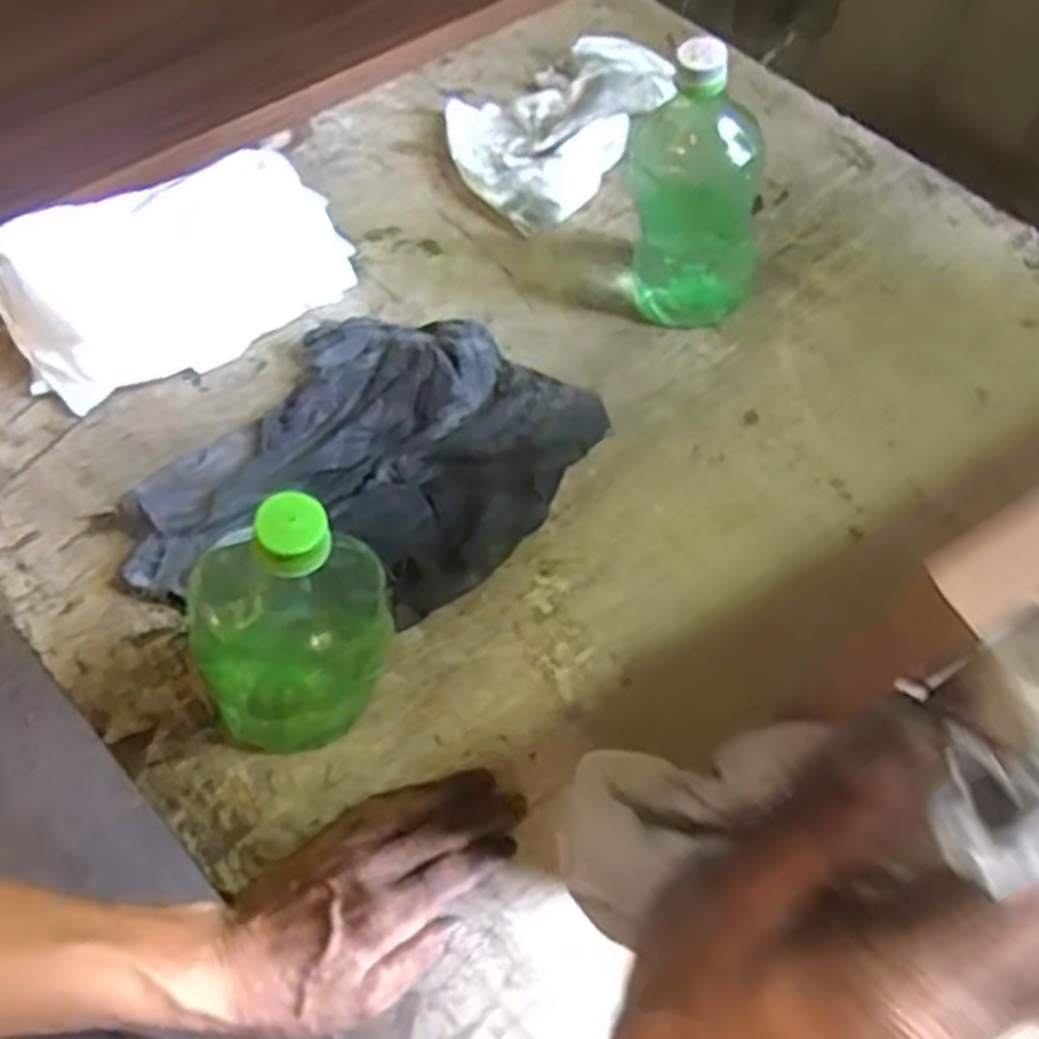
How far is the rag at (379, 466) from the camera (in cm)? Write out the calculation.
Endpoints: (165, 601), (478, 322)
Physical size: about 26.8 cm
Size in pixels = sqrt((478 - 165)^2 + (601 - 322)^2) = 419 px
Focal length: about 970 px
Distance = focal length * physical size / size in pixels = 970 * 26.8 / 419 = 62.0 cm
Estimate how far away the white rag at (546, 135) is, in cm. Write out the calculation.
Endpoints: (455, 168), (675, 67)
Physical size: about 20.4 cm
Size in pixels = sqrt((675 - 455)^2 + (168 - 67)^2) = 242 px
Distance = focal length * physical size / size in pixels = 970 * 20.4 / 242 = 81.8 cm
